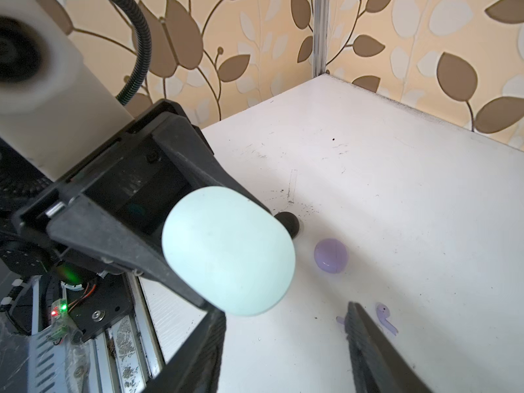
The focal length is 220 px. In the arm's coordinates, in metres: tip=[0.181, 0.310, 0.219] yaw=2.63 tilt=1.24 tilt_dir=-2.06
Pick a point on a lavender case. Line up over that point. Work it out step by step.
Lavender case: at (331, 254)
Going straight down, the gripper lands at: (294, 379)
Gap right in the image ~ 0.058 m
Gap up in the image ~ 0.128 m
Image right, in the arm's axes = (cos(yaw), sin(yaw)) = (cos(2.63), sin(2.63)) = (-0.872, 0.490)
Image up, in the arm's axes = (-sin(yaw), cos(yaw)) = (-0.490, -0.872)
Move = gap right * image right + gap up * image up = 0.058 * (-0.872, 0.490) + 0.128 * (-0.490, -0.872) = (-0.113, -0.083) m
Goal = tip + move = (0.181, 0.310) + (-0.113, -0.083) = (0.068, 0.227) m
Distance to move = sqrt((-0.113)**2 + (-0.083)**2) = 0.140 m
Lined up to begin with (within 0.02 m)? 0.140 >= 0.02, so no
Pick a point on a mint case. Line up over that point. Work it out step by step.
Mint case: at (229, 251)
Going straight down, the gripper lands at: (294, 379)
Gap right in the image ~ -0.023 m
Gap up in the image ~ 0.018 m
Image right, in the arm's axes = (cos(yaw), sin(yaw)) = (cos(2.63), sin(2.63)) = (-0.872, 0.490)
Image up, in the arm's axes = (-sin(yaw), cos(yaw)) = (-0.490, -0.872)
Move = gap right * image right + gap up * image up = -0.023 * (-0.872, 0.490) + 0.018 * (-0.490, -0.872) = (0.011, -0.027) m
Goal = tip + move = (0.181, 0.310) + (0.011, -0.027) = (0.192, 0.283) m
Distance to move = sqrt(0.011**2 + (-0.027)**2) = 0.029 m
Lined up to begin with (within 0.02 m)? 0.029 >= 0.02, so no
